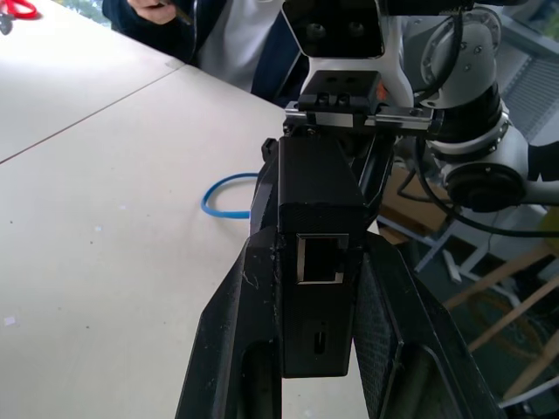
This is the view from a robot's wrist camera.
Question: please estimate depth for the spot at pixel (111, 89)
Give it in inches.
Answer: 19.0 in or so.

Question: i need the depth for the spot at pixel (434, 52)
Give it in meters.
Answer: Estimated at 0.219 m.

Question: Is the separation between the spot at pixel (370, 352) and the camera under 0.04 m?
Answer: no

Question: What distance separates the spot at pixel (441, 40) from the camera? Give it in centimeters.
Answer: Maybe 21.3 cm.

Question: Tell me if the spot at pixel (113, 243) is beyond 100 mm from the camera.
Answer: yes

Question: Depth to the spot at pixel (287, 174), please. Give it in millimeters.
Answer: Close to 91 mm.

